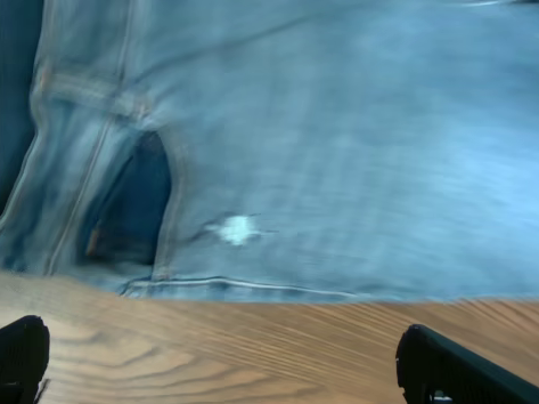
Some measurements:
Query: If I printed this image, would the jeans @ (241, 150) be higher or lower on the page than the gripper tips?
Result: higher
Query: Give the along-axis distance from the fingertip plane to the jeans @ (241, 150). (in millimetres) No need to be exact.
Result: approximately 149 mm
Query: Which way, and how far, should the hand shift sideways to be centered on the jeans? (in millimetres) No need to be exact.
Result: 10 mm to the right
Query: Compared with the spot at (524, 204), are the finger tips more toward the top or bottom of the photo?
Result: bottom
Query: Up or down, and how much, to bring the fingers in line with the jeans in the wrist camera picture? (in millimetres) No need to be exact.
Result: 3 mm up
